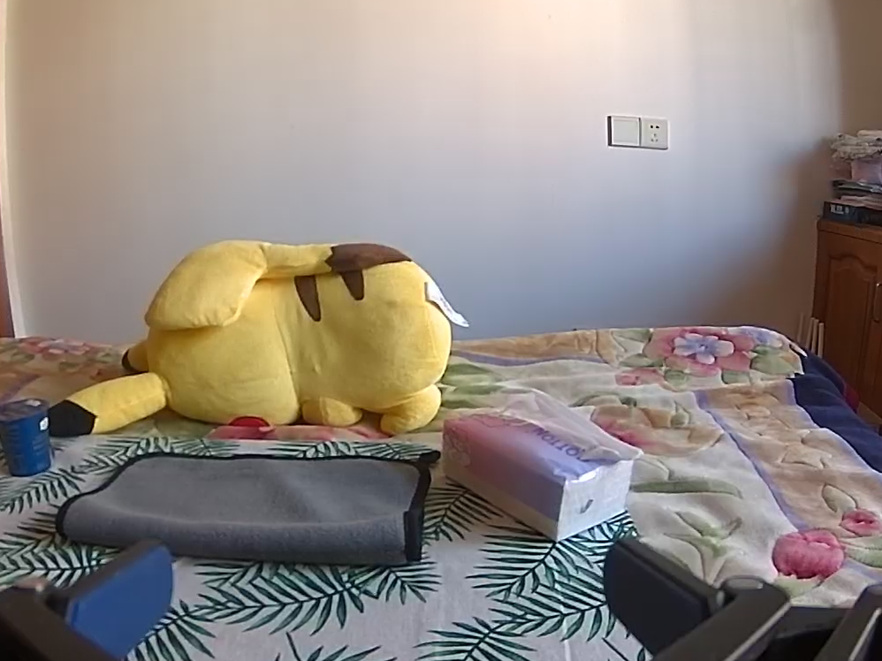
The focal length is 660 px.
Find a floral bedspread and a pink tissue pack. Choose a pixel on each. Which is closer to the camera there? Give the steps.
Floral bedspread: pixel (739, 482), depth ≈ 57.9 cm
Pink tissue pack: pixel (537, 459), depth ≈ 48.7 cm
Compare the depths: 48.7 < 57.9
Answer: pink tissue pack
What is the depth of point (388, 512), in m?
0.501
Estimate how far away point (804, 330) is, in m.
1.604
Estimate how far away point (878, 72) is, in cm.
135.8
